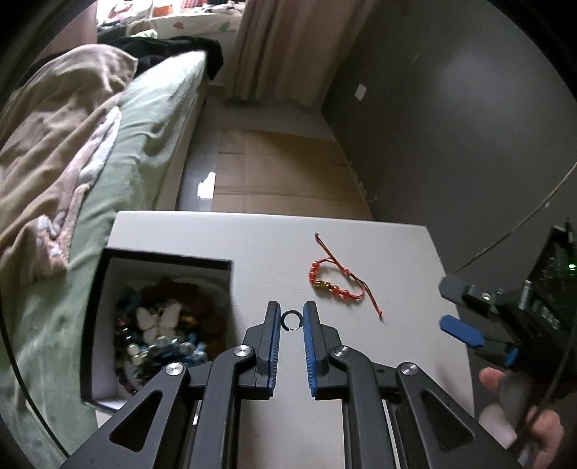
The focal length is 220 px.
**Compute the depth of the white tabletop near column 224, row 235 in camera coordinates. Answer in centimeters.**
Somewhere near 21.8 cm.

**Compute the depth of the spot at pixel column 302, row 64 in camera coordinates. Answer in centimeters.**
Somewhere near 100.3 cm.

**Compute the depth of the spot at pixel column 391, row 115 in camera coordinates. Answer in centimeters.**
Somewhere near 75.4 cm.

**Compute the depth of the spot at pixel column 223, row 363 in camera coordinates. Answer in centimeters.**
Somewhere near 7.0 cm.

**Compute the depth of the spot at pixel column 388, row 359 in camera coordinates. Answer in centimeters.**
Somewhere near 19.7 cm.

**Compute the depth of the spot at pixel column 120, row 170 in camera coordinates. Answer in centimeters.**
Somewhere near 23.7 cm.

